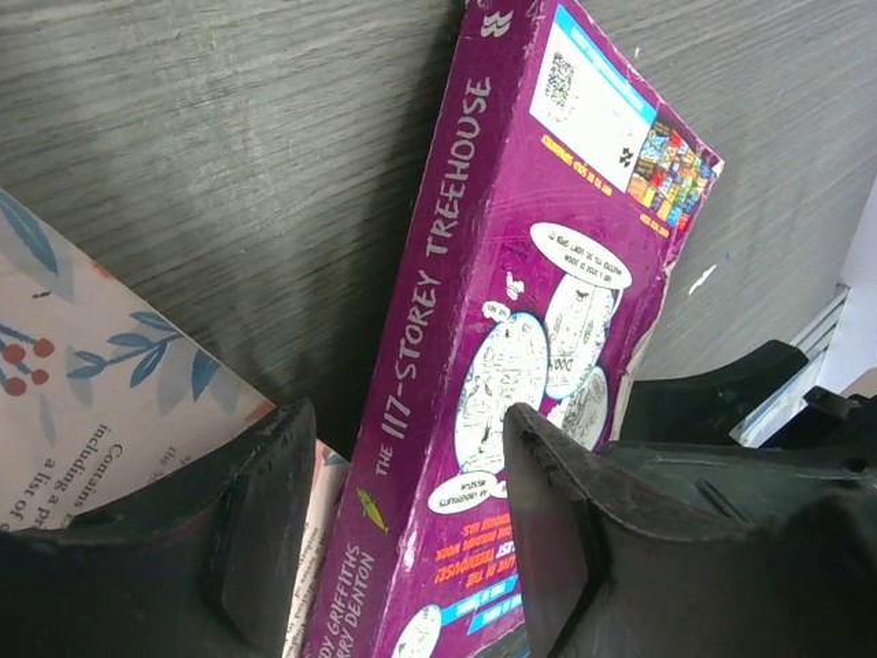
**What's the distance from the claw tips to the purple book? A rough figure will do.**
about 8 cm

